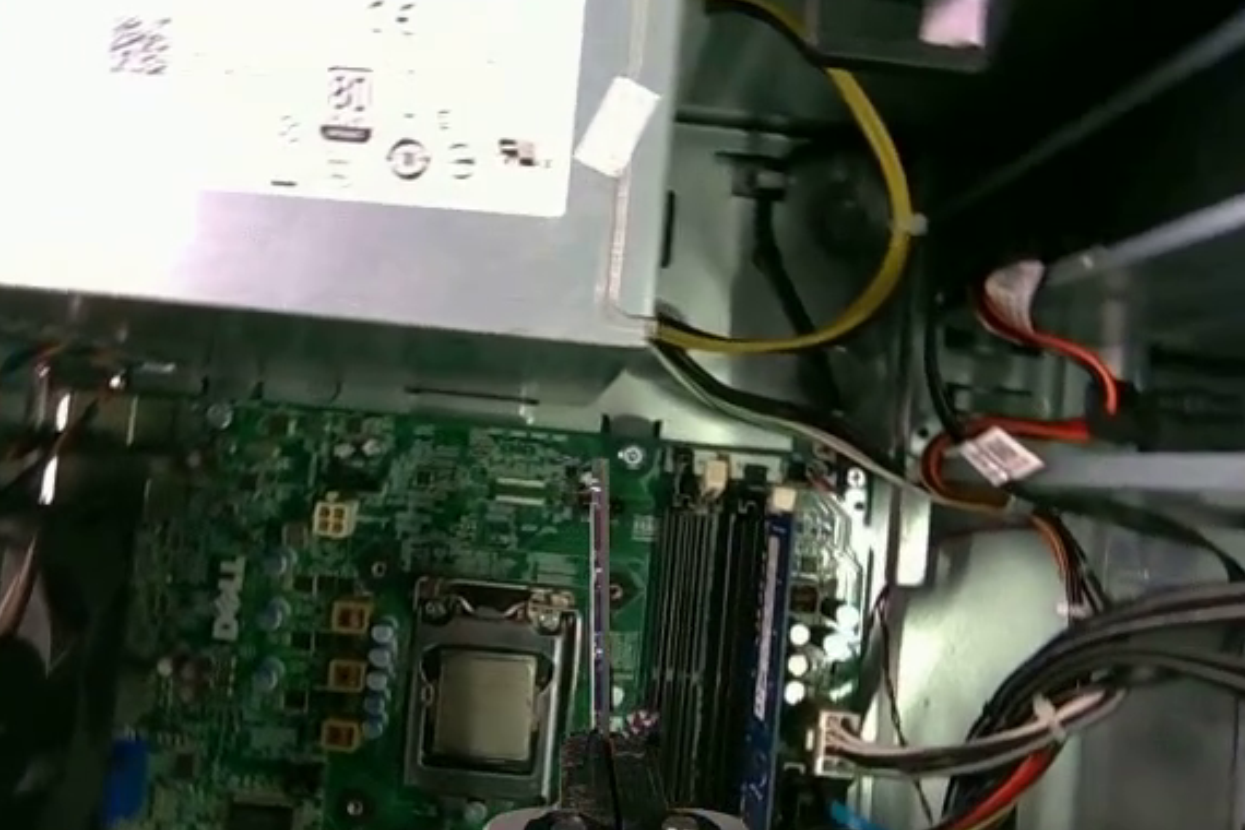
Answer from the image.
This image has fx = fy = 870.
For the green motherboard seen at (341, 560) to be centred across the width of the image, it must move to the right.
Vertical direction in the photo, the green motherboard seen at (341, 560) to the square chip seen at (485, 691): down.
